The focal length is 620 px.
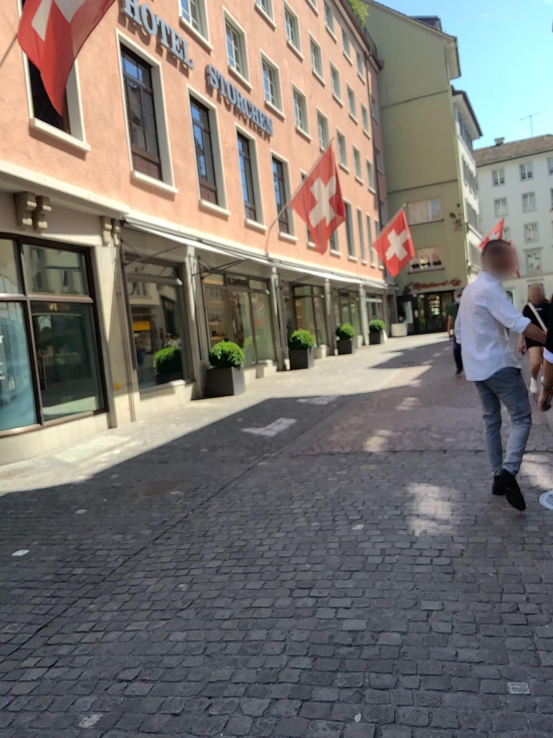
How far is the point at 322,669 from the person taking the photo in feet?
7.68

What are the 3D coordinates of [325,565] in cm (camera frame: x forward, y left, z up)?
(336, -26, -108)

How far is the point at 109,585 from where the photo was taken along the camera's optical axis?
3.46 meters

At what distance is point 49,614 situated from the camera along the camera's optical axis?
3.17 metres

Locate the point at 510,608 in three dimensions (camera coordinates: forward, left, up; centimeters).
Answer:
(268, -101, -105)

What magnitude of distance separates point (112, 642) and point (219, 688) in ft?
2.32

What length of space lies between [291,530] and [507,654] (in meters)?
1.84

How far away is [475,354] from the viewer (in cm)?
410

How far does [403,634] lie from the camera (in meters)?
2.54

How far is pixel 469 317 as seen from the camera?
4.11m

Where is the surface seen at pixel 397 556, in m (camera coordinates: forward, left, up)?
(3.38, -0.65, -1.03)

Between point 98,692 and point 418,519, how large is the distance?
226cm

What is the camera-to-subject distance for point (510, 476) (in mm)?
4105

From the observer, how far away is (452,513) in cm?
402

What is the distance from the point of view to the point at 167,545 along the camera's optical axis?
4.02 metres

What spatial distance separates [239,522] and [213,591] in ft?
3.67
